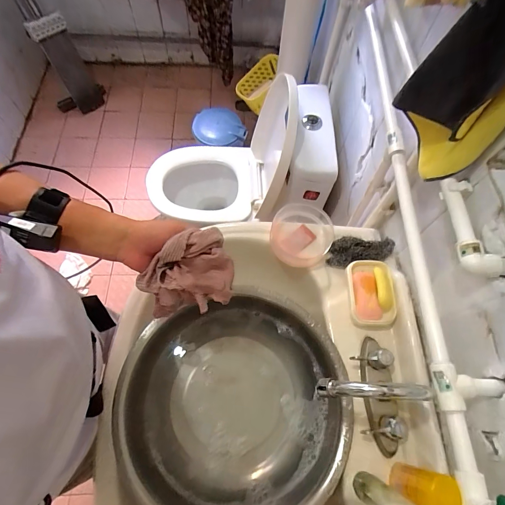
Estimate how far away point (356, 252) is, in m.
0.63
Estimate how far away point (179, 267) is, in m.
0.39
